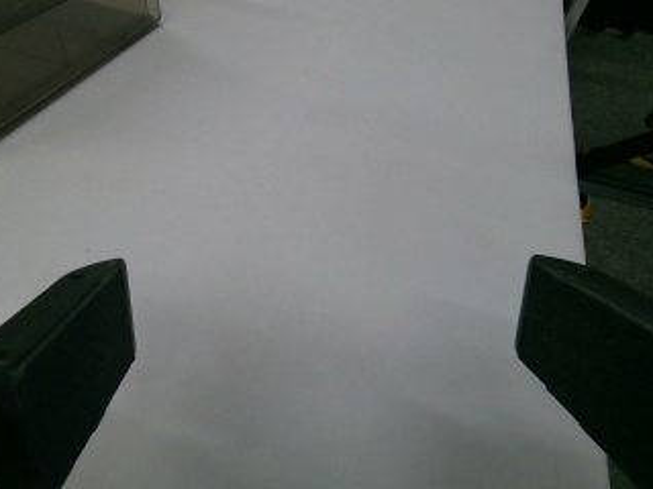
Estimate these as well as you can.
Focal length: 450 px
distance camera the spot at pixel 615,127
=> 145.9 centimeters.
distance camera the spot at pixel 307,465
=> 10.5 centimeters.
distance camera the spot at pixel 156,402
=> 10.9 centimeters.
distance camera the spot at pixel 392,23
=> 26.9 centimeters.
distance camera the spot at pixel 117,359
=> 7.9 centimeters.
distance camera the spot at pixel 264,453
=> 10.5 centimeters.
